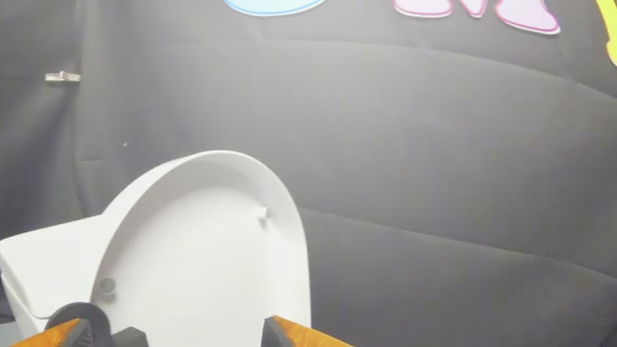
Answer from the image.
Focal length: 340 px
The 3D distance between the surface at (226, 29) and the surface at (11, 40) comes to 640 millimeters.
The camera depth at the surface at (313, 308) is 775 millimeters.
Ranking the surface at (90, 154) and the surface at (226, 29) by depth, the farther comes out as the surface at (90, 154).
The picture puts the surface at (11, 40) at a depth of 645 millimeters.
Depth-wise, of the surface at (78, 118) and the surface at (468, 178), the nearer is the surface at (468, 178).
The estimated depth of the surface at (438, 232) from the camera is 656 millimeters.
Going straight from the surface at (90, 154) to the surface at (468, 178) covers 1098 millimeters.
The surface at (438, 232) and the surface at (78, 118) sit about 1116 millimeters from each other.
